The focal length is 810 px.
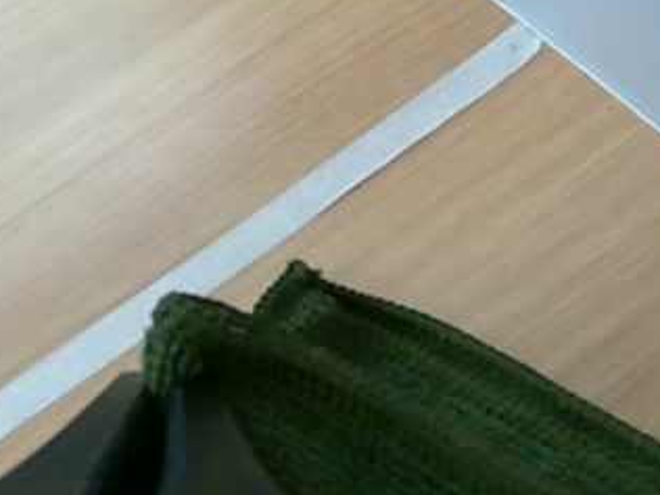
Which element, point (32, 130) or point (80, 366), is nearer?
point (80, 366)

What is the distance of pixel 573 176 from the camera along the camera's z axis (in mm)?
204

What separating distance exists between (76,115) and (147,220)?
4.8 cm

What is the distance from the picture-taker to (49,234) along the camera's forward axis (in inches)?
8.77

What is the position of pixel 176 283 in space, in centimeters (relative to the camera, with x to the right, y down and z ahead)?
(-4.0, 0.9, 20.9)

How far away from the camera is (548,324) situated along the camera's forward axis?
18.8cm

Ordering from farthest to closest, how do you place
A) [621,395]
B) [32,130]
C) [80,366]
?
[32,130] > [80,366] > [621,395]

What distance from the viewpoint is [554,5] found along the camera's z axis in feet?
0.687

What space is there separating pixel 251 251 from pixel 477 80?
0.077m

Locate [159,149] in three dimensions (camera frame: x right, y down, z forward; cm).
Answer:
(-4.9, -2.8, 22.9)

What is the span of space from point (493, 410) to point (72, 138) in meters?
0.144

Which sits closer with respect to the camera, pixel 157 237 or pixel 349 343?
pixel 349 343

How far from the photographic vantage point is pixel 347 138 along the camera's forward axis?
220 mm

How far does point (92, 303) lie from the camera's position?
0.211m

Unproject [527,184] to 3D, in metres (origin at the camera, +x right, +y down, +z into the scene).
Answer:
(0.049, -0.016, 0.205)

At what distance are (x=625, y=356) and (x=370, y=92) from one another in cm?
9.4

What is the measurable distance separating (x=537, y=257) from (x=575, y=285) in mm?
10

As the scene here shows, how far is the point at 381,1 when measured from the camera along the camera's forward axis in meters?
0.239

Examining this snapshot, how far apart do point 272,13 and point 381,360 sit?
0.385 feet

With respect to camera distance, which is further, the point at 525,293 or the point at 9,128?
the point at 9,128

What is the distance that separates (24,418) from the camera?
7.87 inches

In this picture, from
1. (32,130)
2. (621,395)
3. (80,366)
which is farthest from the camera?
(32,130)

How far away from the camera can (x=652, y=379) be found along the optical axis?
0.180 meters
